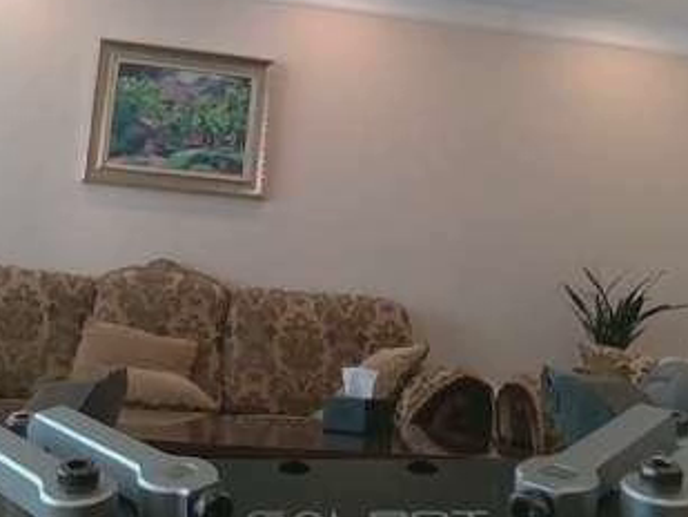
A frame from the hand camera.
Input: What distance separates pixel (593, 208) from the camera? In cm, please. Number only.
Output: 430
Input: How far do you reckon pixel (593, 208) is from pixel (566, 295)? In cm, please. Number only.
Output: 45
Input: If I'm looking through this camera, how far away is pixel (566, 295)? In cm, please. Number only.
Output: 422
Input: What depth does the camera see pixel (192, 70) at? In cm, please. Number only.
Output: 391
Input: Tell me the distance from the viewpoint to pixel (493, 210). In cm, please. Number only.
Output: 418
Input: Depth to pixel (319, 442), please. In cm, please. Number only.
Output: 179
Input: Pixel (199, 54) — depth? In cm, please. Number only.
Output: 391
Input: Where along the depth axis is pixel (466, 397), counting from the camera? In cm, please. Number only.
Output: 304
